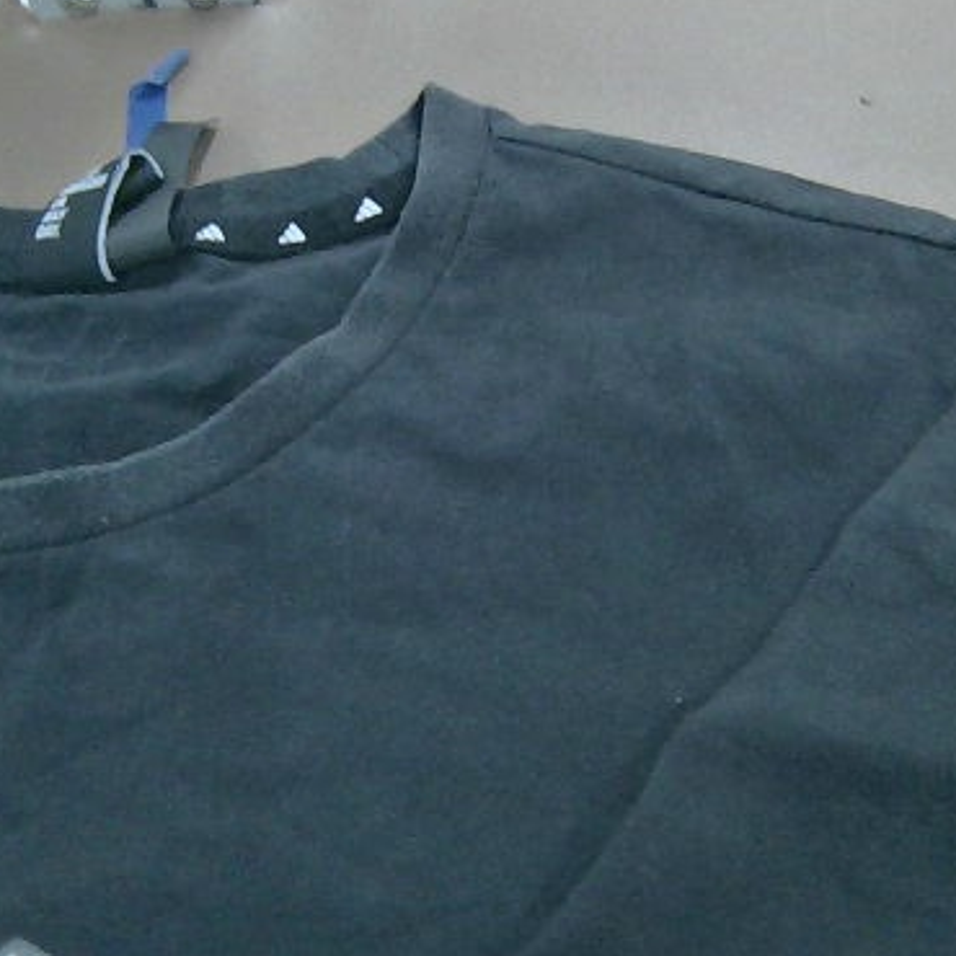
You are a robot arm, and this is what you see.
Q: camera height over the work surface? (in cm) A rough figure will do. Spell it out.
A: Twenty-one centimetres
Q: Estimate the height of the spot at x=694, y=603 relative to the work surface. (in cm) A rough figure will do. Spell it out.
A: Zero centimetres
